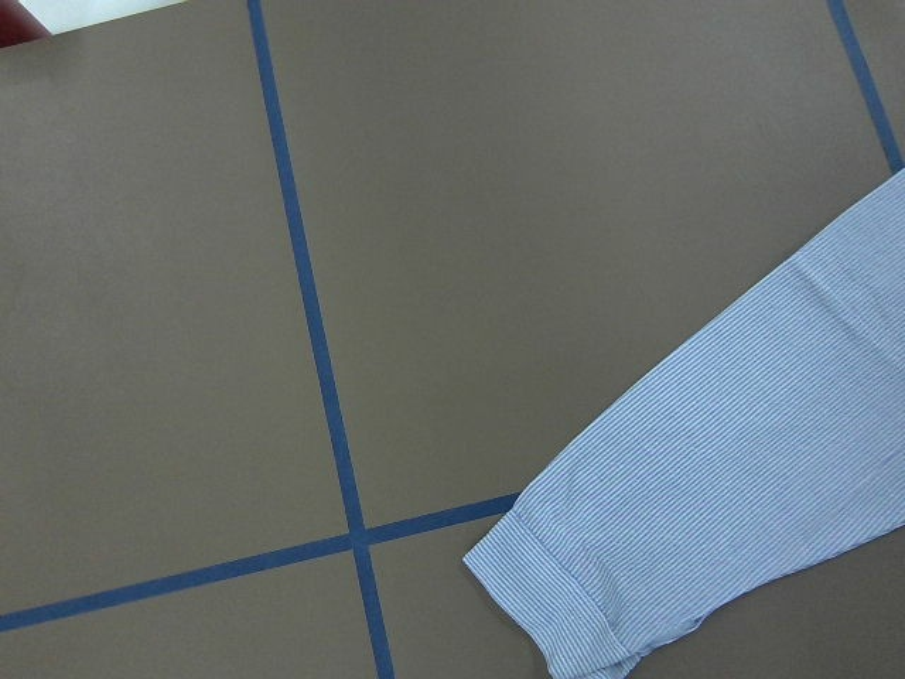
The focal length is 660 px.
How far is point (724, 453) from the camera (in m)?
0.409
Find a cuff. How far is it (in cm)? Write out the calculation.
Pixel: (542, 597)
Edges: (524, 628), (577, 584)
Apparent size = sqrt((577 - 524)**2 + (628 - 584)**2) = 69 px
True size ~ 4.2 cm
Depth = focal length * true size / apparent size = 660 * 4.2 / 69 = 40.2 cm
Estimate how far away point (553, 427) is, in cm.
41.9
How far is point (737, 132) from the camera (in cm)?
44.6
